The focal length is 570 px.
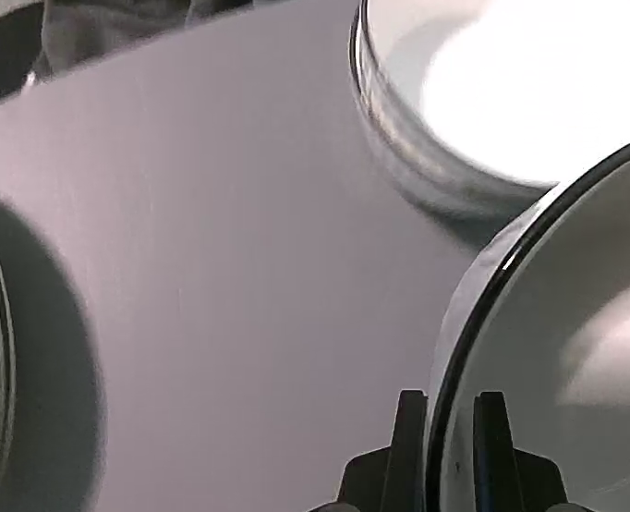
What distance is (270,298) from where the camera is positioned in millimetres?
220

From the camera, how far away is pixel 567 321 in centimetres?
13.4

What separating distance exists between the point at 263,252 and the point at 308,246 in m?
0.018

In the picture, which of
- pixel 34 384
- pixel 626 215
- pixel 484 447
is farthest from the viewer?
pixel 34 384

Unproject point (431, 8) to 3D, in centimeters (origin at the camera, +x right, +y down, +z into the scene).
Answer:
(4.3, -9.9, 20.8)

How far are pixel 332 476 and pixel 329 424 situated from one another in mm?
21

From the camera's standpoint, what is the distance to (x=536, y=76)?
0.701 ft

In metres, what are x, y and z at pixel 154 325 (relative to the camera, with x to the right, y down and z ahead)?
(-0.064, 0.026, 0.215)

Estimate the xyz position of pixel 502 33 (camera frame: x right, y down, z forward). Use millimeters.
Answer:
(75, -94, 216)

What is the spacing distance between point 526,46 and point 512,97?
23 millimetres

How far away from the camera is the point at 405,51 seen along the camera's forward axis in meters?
0.215

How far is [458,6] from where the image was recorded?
21.0 centimetres

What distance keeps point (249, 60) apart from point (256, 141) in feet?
0.125

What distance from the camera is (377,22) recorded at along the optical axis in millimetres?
197

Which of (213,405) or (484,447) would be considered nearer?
(484,447)

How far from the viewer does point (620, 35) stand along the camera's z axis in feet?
0.626

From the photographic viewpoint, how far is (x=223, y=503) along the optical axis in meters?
0.205

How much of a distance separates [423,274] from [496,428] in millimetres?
132

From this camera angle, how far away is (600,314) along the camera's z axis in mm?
134

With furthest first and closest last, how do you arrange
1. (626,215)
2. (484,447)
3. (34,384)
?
(34,384), (626,215), (484,447)

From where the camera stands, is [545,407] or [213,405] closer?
[545,407]

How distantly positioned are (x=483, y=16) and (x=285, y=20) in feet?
0.286

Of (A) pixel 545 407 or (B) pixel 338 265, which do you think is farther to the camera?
(B) pixel 338 265
